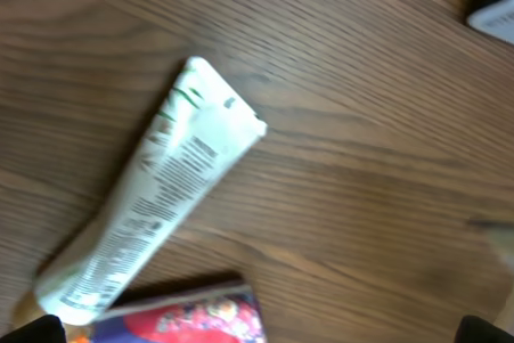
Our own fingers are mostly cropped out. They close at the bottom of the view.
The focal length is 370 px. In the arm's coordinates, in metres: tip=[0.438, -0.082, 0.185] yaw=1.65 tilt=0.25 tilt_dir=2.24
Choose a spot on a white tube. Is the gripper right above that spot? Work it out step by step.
White tube: pixel (206, 129)
Spot straight below the gripper: (201, 181)
Offset right in the image ≈ 0.005 m
Offset up in the image ≈ 0.034 m
Image right, in the arm's axes = (cos(yaw), sin(yaw)) = (cos(1.65), sin(1.65)) = (-0.079, 0.997)
Image up, in the arm's axes = (-sin(yaw), cos(yaw)) = (-0.997, -0.079)
Move = offset right · image right + offset up · image up = 0.005 · (-0.079, 0.997) + 0.034 · (-0.997, -0.079) = (-0.034, 0.002) m
Target = tip + move = (0.438, -0.082) + (-0.034, 0.002) = (0.404, -0.080) m
Distance to move = √((-0.034)² + 0.002²) = 0.034 m
Lined up (within 0.02 m)? 0.034 ≥ 0.02, so no
